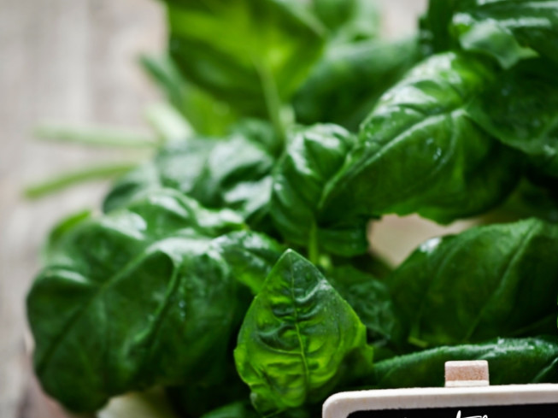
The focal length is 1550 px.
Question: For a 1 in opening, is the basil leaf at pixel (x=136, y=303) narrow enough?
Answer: No

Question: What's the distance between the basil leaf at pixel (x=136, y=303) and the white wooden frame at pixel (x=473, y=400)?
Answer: 4.0 in

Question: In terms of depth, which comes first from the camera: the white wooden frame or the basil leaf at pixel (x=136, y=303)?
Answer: The white wooden frame

